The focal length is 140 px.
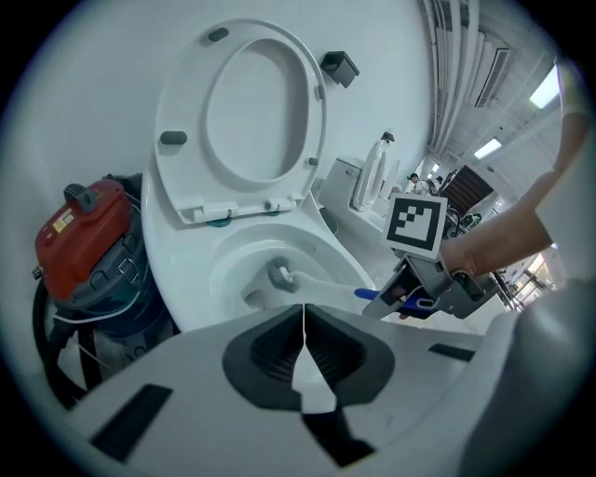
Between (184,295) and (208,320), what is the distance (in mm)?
44

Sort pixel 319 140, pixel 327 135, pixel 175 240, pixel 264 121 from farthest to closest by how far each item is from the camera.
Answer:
pixel 327 135 → pixel 319 140 → pixel 264 121 → pixel 175 240

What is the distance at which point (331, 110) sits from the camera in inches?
25.69

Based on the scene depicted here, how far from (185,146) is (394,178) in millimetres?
2150

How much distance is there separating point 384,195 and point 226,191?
6.106 feet

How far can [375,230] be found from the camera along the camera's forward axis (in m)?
0.713

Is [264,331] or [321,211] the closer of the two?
[264,331]

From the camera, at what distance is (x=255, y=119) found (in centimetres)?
22.8

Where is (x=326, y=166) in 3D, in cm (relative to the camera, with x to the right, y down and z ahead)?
(19.4, -52.1, 96.4)

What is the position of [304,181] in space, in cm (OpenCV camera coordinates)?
(1.4, -16.0, 38.6)

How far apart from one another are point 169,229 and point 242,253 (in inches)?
6.66

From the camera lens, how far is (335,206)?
0.818 m

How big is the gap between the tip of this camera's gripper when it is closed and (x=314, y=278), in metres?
0.295

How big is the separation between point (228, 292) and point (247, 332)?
24.1 centimetres

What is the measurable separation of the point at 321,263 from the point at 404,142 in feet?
8.220

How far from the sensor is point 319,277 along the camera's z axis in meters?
0.391

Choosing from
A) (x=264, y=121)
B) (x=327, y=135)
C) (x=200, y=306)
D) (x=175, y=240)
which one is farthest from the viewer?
(x=327, y=135)

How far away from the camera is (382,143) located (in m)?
0.664

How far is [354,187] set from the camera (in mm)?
735

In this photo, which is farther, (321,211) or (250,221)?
(321,211)

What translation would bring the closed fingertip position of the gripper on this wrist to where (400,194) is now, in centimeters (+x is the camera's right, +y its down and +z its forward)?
(10.8, -10.3, 2.8)

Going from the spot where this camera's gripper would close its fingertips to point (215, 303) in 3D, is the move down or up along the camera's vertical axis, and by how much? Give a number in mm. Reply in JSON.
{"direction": "down", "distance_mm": 63}

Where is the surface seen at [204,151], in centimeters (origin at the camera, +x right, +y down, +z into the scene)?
(-15.1, -13.6, 17.7)

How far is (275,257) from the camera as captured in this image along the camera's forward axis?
0.398 meters

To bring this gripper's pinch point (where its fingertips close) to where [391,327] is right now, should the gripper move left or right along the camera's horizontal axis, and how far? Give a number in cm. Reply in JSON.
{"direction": "right", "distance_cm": 4.4}

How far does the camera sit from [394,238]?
0.140m

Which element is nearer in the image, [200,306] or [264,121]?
[200,306]
